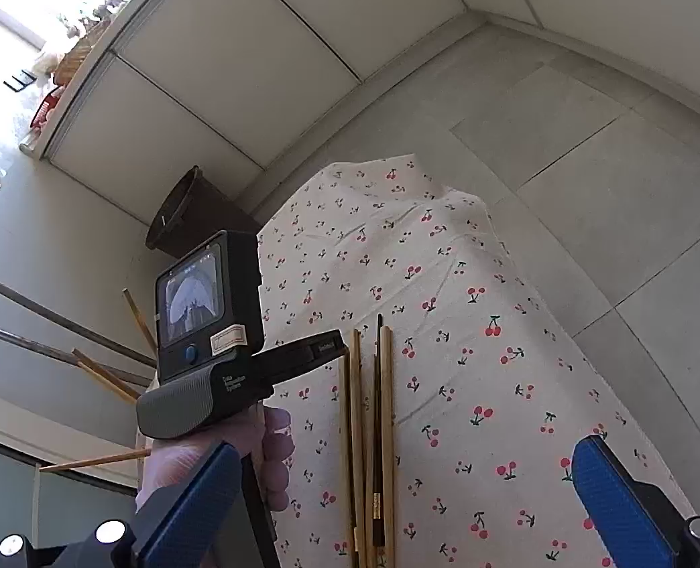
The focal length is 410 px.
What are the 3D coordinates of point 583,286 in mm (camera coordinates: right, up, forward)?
(325, 3, 512)

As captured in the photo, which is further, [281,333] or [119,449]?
[119,449]

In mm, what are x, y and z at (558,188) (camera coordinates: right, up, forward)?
(344, 170, 622)

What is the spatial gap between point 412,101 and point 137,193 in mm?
891

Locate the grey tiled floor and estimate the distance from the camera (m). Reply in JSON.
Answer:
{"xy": [682, 236], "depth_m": 0.435}

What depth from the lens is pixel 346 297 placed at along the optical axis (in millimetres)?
416

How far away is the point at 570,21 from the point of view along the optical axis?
0.61 meters

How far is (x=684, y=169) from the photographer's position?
0.47 meters

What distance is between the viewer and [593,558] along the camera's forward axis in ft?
0.54

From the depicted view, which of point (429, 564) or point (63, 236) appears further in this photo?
point (63, 236)

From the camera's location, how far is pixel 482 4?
90.9 centimetres

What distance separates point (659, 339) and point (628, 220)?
0.647 feet

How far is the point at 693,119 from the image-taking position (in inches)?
19.13

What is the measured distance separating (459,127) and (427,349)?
0.72 metres

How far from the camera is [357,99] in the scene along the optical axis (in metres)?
1.19

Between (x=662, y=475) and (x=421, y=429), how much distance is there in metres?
0.18

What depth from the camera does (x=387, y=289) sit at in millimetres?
385

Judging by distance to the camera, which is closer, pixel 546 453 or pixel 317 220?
pixel 546 453
